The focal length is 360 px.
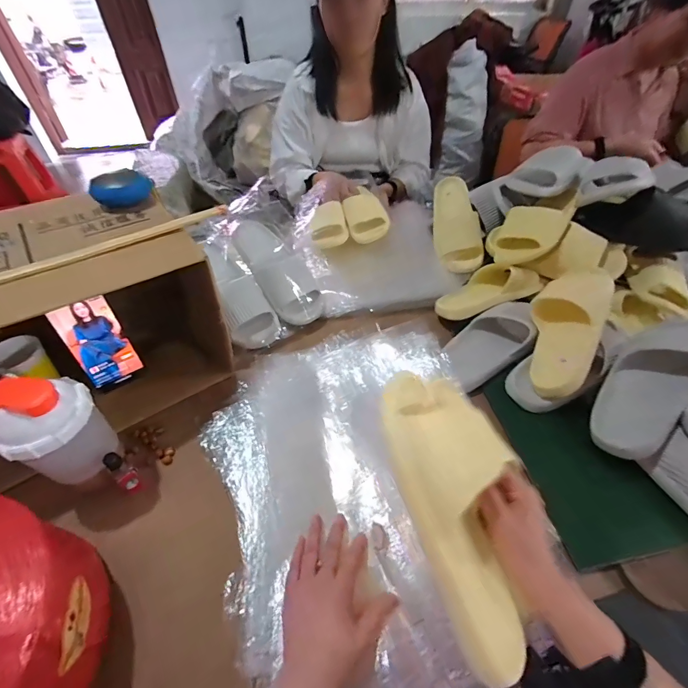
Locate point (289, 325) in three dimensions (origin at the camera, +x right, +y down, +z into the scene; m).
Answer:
(-0.106, -0.037, 0.695)

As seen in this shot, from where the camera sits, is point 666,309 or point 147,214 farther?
point 666,309

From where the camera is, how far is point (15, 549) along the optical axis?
34.6 cm

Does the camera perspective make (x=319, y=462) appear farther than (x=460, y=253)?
No

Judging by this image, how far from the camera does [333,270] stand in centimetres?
77.6

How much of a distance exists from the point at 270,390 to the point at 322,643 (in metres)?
0.320

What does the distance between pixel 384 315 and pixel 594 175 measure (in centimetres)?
52.5

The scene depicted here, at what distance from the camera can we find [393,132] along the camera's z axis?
104.9 centimetres

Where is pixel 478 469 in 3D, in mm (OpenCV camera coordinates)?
(130, 120, 346)

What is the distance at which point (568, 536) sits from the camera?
1.513 ft

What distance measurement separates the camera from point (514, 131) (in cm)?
143.4

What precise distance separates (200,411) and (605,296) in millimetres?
681

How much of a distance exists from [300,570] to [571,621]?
0.263 m

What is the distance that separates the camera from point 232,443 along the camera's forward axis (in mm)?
516

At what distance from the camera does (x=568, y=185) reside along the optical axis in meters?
0.768

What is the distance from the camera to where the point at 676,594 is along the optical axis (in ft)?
1.330

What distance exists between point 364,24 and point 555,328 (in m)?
0.820

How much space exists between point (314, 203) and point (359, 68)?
0.373 meters

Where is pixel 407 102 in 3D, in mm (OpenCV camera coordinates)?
(179, -681, 987)

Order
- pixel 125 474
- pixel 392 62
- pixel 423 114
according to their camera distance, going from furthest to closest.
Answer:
pixel 423 114, pixel 392 62, pixel 125 474

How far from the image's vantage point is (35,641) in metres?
0.303

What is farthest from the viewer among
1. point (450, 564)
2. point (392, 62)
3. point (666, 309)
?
point (392, 62)

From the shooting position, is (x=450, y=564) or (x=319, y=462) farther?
(x=319, y=462)
